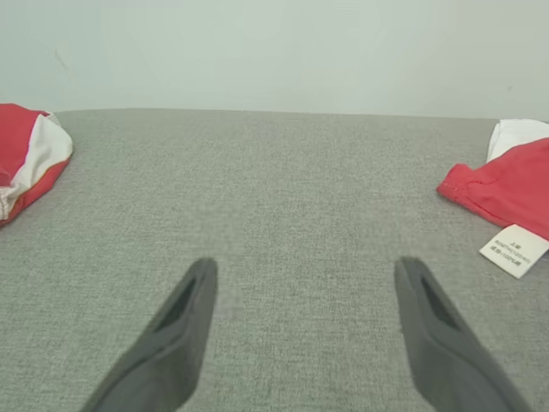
nearer item, pixel 314,236 vs pixel 166,140: Pixel 314,236
pixel 273,25 distance from lens: 58.4 centimeters
range to pixel 91,252: 26.1 centimeters
distance camera to pixel 254,81: 61.6 centimeters
pixel 376,156 depth from viewpoint: 35.5 centimeters
